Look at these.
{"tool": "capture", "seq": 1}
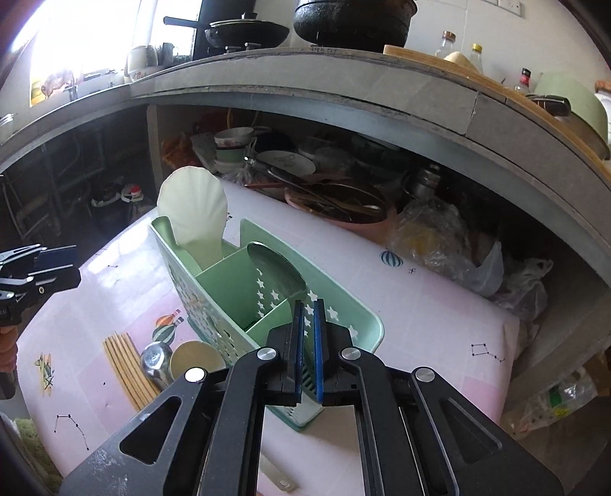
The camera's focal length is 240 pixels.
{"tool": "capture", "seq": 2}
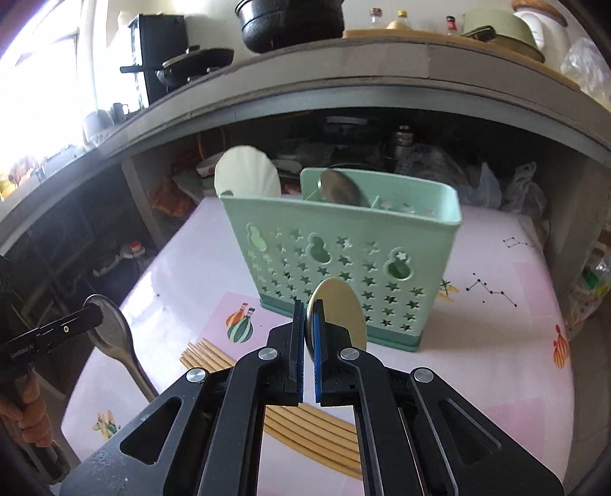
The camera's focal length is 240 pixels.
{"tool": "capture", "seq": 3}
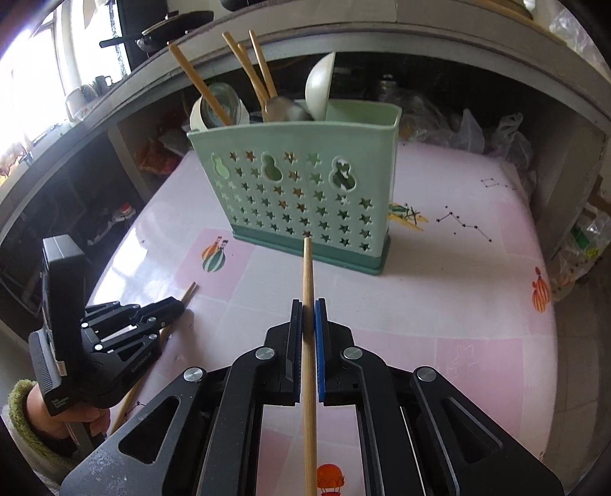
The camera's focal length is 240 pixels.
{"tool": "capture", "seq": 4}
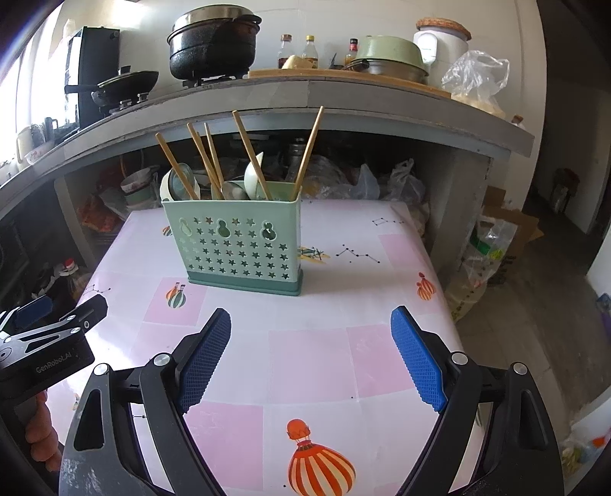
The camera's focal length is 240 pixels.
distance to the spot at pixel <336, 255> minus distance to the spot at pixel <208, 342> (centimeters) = 31.6
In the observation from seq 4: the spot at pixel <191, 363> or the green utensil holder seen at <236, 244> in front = spot at pixel <191, 363>
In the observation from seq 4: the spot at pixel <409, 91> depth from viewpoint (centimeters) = 36.1
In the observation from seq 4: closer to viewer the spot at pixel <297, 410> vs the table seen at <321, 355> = spot at pixel <297, 410>
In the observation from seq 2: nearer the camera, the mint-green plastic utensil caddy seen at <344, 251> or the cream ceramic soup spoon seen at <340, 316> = cream ceramic soup spoon
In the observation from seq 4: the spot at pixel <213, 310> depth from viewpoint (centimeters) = 30.1
